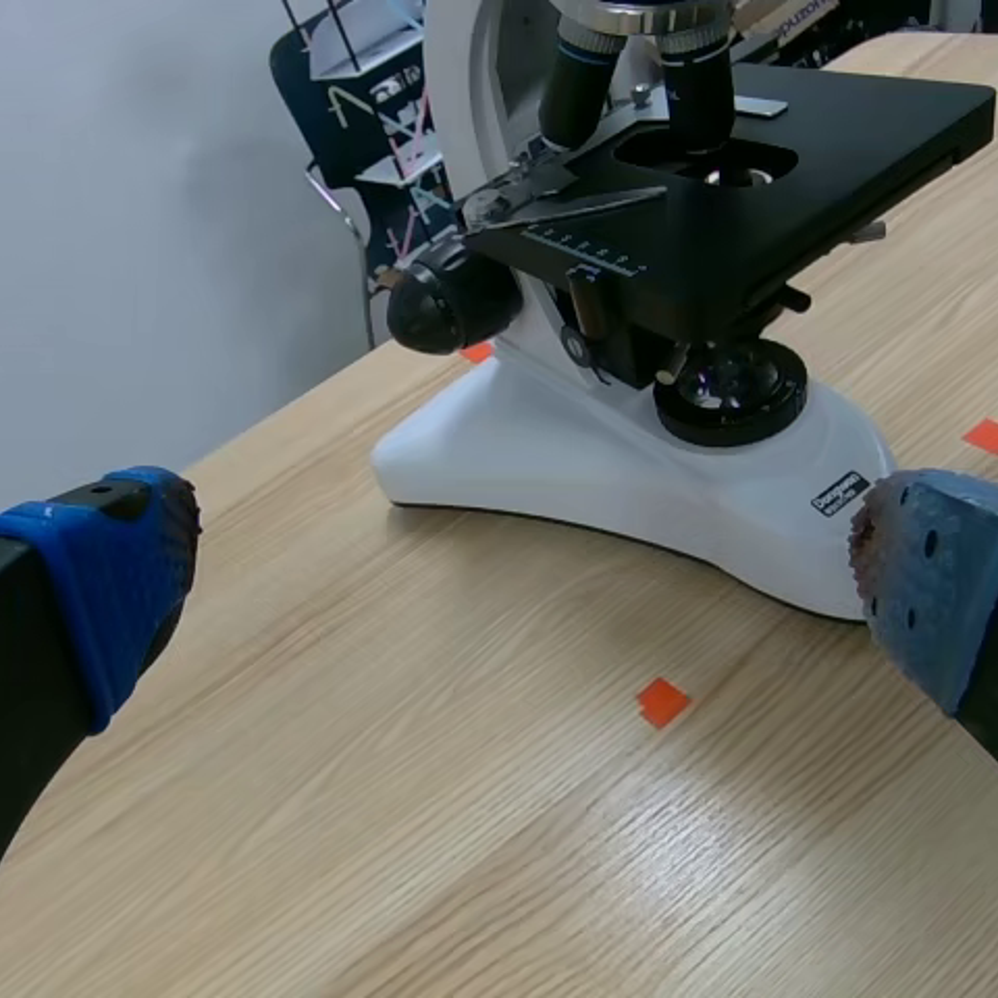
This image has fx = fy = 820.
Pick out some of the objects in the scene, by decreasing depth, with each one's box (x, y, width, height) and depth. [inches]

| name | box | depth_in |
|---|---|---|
| orange tape square | [638, 680, 54, 50] | 13.8 |
| white microscope | [372, 0, 622, 620] | 10.9 |

